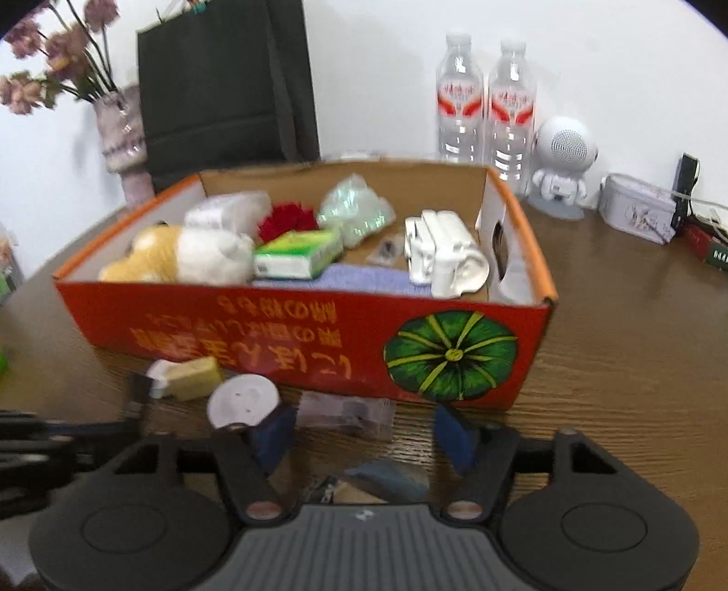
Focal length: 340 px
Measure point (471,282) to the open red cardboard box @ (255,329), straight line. 0.152 m
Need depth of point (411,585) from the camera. 0.035 m
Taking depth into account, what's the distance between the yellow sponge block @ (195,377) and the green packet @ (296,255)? 0.110 m
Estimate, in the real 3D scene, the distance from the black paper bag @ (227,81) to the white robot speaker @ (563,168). 0.435 m
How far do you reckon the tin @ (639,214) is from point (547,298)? 0.379 m
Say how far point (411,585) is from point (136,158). 0.630 m
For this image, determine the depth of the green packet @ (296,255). 0.240 m
